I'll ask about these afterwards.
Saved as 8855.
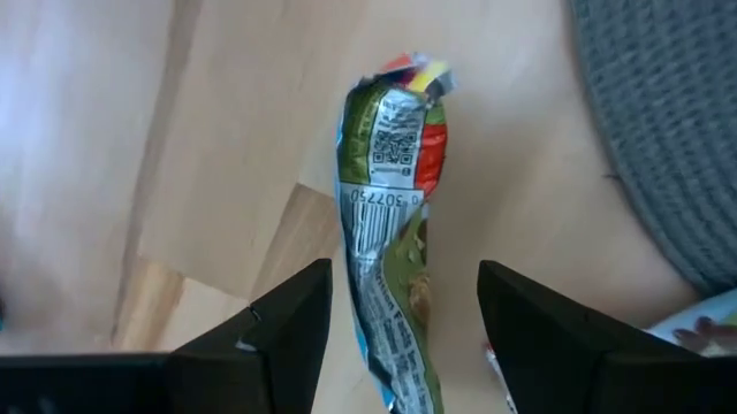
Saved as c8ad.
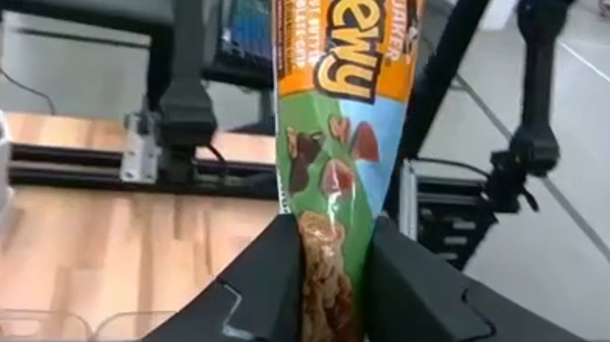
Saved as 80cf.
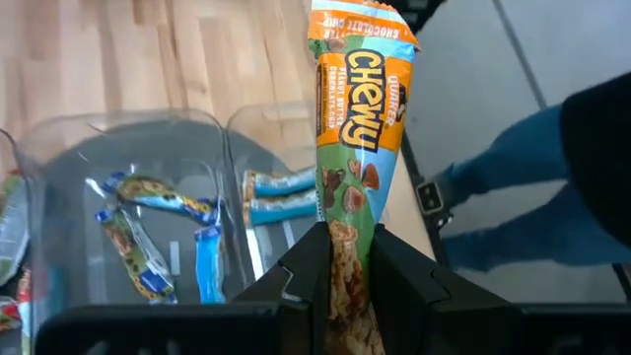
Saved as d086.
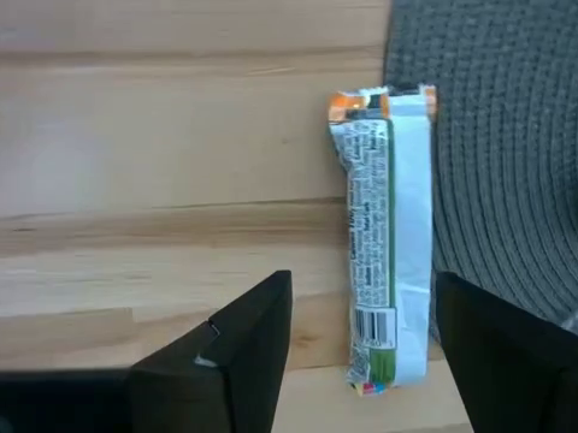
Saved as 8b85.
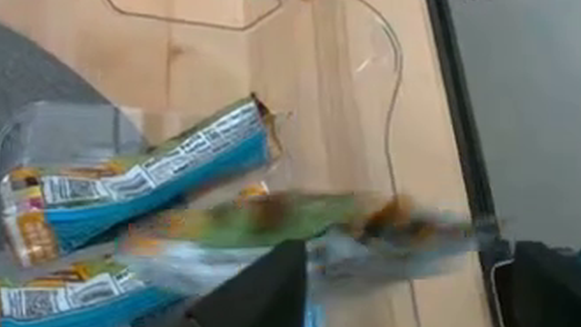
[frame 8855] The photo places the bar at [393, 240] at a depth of 105 mm.
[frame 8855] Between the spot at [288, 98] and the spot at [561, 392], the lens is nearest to the spot at [561, 392].
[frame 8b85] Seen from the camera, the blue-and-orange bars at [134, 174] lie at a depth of 267 mm.
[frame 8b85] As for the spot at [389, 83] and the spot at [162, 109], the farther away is the spot at [389, 83].
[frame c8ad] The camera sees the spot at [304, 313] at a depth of 92 mm.
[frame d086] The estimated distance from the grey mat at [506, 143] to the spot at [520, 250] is 51 mm.
